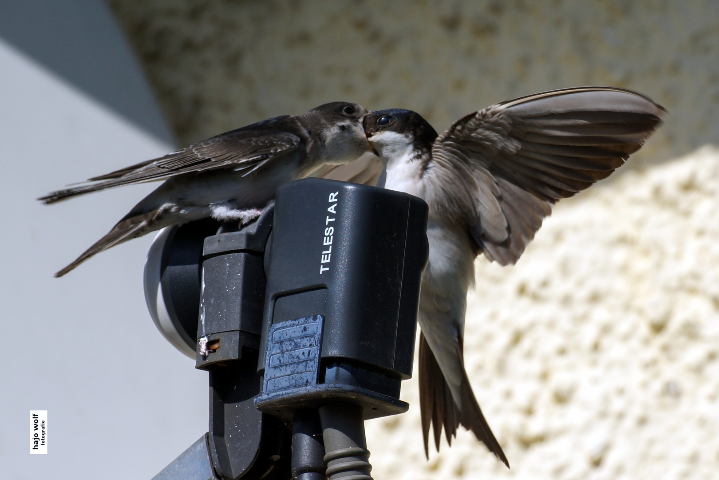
How far does the black plastic housing at pixel <344, 295> lie from the point of view of this shot?
A: 0.424m
B: 0.739m
A: 0.424m
Depth comparison between point <344, 192> and point <237, 178>: which is farther?
A: point <344, 192>
B: point <237, 178>
B: point <237, 178>
What's the z-distance of point <348, 395> from the camera?
A: 0.293m
B: 0.415m
B: 0.415m
How far into the scene is point <231, 354>, counting from the camera?
A: 0.455m
B: 1.674m
C: 3.212m
D: 0.873m
A: 0.455m
Distance of point <237, 178> relative to the black plastic housing at pixel <344, 295>?
A: 0.203m
B: 0.106m
A: 0.203m
